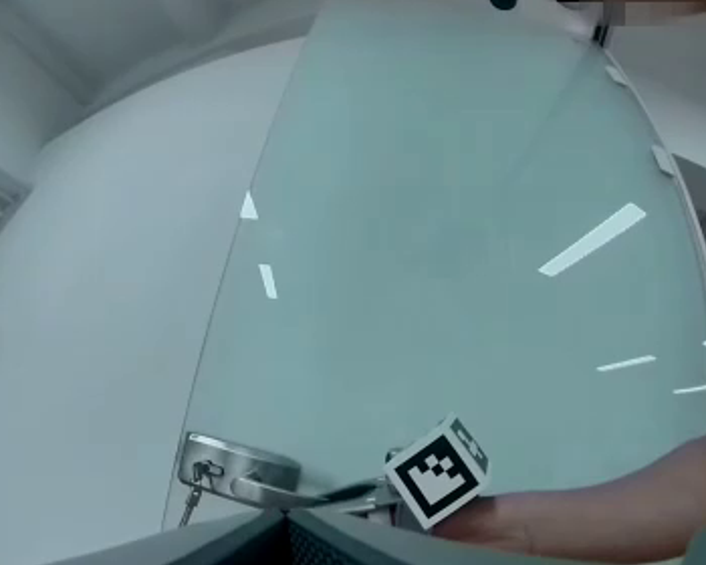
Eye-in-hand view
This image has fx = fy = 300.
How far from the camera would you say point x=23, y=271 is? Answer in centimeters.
85.7 cm
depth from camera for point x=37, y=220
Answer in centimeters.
99.1 cm
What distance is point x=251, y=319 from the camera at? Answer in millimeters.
485 mm
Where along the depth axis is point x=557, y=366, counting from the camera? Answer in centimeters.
40.1 cm
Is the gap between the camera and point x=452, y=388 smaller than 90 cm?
Yes
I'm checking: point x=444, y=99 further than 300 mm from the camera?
Yes
